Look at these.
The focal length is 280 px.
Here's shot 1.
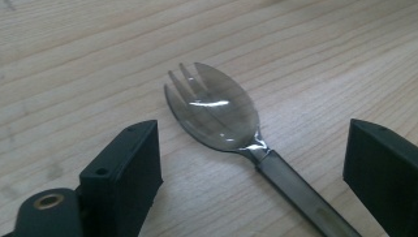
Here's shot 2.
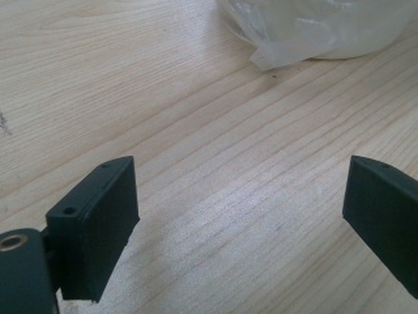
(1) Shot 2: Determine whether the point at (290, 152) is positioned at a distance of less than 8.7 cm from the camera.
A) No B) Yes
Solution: A
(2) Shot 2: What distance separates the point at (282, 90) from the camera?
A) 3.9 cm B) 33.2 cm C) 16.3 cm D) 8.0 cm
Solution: C
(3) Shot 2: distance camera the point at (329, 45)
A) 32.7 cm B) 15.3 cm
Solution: B
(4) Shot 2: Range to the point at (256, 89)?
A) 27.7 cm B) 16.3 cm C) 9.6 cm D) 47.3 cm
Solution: B
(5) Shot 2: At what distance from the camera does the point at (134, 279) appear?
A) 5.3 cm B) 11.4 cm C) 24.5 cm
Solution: B
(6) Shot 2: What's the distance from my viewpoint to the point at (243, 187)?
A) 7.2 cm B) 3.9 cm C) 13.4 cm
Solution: C
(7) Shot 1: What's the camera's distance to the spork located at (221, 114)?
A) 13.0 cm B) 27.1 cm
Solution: A
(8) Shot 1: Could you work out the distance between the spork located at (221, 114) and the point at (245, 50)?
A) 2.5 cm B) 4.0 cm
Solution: B
